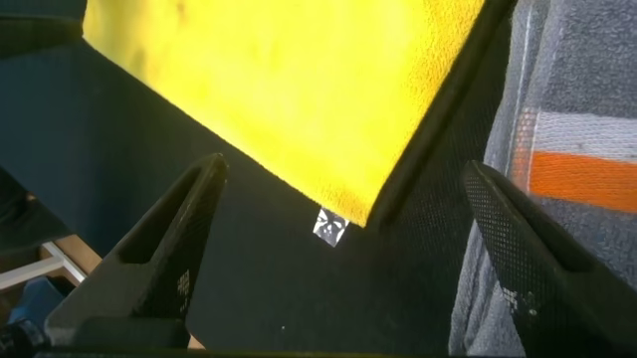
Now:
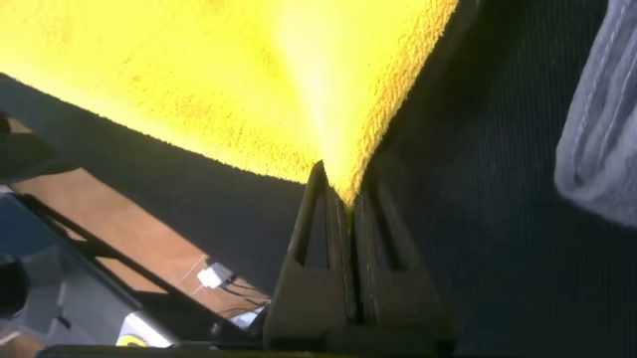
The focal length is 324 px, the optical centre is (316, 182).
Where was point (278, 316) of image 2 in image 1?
on the gripper
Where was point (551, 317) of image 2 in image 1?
out of view
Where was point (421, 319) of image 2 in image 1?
on the gripper
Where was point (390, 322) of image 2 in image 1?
on the gripper
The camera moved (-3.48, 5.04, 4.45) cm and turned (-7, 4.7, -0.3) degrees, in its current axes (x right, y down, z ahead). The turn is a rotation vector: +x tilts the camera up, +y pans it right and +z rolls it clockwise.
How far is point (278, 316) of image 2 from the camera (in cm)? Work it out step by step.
Same point in image 1: it moves with the camera, so can't triangulate
Depth ≈ 6.7 cm
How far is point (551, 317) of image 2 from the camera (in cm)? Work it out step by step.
Same point in image 1: out of view, so can't triangulate
Depth ≈ 16.0 cm
